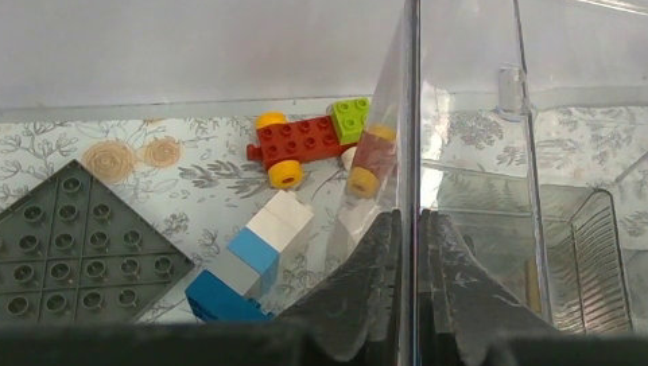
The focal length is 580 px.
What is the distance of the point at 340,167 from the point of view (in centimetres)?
51.2

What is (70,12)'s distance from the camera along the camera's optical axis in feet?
1.38

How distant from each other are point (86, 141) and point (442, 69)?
39.1cm

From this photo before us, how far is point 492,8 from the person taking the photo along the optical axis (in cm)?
19.6

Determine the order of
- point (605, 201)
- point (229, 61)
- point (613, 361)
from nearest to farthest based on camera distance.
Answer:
1. point (613, 361)
2. point (605, 201)
3. point (229, 61)

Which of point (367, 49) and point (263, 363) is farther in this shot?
point (367, 49)

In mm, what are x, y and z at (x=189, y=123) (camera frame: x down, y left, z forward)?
(-52, 112, 523)

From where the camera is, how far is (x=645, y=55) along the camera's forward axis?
8.68 inches

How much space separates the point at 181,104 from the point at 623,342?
52.3 centimetres

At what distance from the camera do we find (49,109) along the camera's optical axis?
0.52 m

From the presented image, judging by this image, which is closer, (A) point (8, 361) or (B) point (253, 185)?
(A) point (8, 361)

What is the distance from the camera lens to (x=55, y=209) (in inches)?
18.57

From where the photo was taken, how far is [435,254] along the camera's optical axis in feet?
0.35

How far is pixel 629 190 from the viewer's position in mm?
266

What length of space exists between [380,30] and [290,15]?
2.97 inches

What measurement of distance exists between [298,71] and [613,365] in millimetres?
490

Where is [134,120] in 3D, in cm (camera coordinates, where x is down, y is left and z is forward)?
(-5.4, 15.6, 51.9)

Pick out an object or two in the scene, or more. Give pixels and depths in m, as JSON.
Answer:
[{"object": "grey baseplate", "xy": [55, 246], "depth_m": 0.459}]
